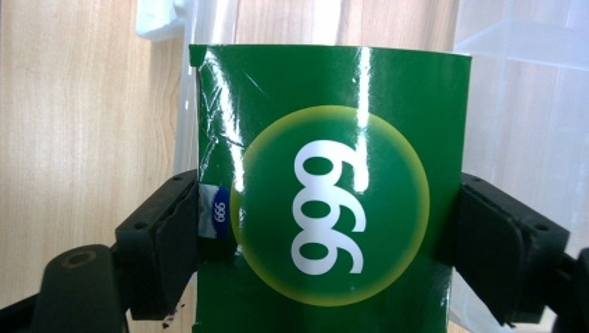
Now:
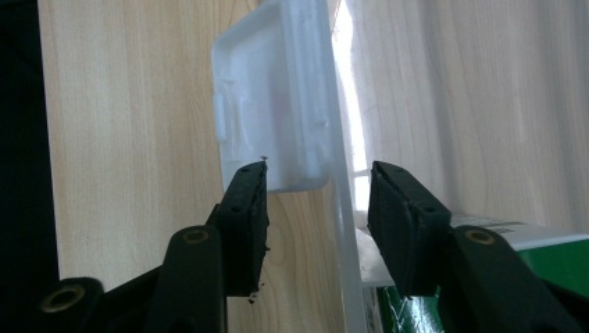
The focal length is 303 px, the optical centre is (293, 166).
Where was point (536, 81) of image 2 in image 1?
[416, 30]
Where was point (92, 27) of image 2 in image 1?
out of view
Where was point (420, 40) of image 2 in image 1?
out of view
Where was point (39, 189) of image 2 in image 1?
out of view
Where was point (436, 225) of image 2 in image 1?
on the gripper
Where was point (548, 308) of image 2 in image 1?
on the gripper
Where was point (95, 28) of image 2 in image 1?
out of view
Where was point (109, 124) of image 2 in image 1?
out of view
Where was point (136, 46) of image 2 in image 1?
out of view
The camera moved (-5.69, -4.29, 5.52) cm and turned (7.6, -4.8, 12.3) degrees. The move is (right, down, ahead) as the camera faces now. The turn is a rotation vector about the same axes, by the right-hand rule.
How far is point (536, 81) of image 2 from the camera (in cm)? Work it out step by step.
In image 1: (416, 30)
Lens distortion: small
Without the rotation = (416, 30) rotated by (-7.6, 4.8, -12.3) degrees = (411, 47)
Parallax in x = 411 - 536 = -125 px
Pixels from centre = 411 - 293 = 118 px
Depth = (focal length · move right - pixels from centre · move ahead) / parallax = (303 · (-5.69) - 118 · 5.52) / (-125) = (-1724.07 - 651.36) / (-125) = -2375.43 / (-125) = 19.0 cm
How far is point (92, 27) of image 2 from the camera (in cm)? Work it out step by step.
In image 1: out of view, so can't triangulate
Depth ≈ 18.7 cm
